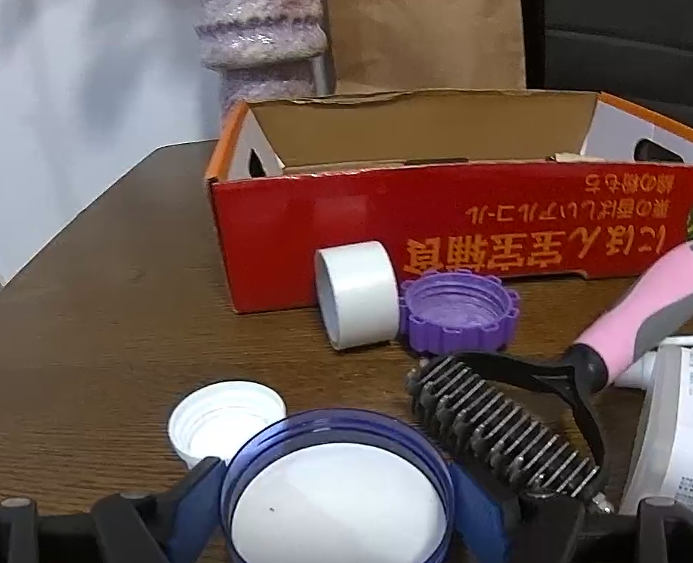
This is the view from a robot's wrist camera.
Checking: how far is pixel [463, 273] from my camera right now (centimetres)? 25.4
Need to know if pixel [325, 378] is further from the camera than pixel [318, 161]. no
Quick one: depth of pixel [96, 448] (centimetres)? 19.4
